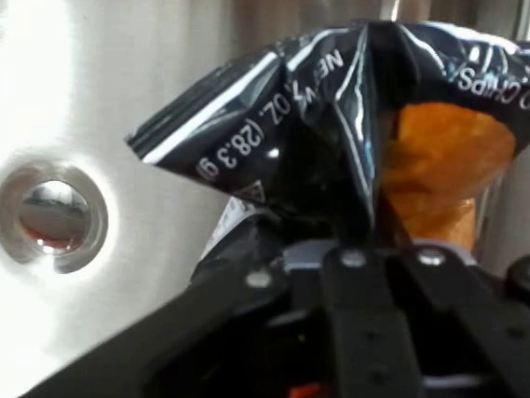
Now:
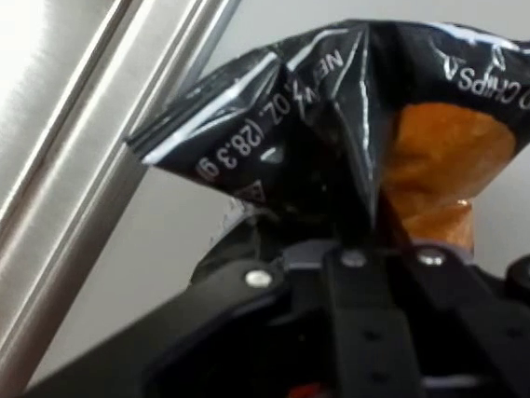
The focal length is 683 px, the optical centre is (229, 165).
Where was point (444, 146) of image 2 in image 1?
moved
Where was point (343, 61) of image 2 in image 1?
moved
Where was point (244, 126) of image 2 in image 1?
moved
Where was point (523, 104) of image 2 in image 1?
moved
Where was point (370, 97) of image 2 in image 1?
moved
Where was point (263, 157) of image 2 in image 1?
moved
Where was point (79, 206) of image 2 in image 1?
out of view
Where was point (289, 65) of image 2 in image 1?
moved
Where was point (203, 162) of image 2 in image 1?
moved
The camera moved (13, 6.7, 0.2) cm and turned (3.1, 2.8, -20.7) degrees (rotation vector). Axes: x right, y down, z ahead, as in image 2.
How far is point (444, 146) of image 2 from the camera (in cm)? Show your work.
Match in image 1: it moved, so can't triangulate
Depth ≈ 14.8 cm
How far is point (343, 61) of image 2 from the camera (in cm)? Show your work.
Match in image 1: it moved, so can't triangulate
Depth ≈ 14.1 cm
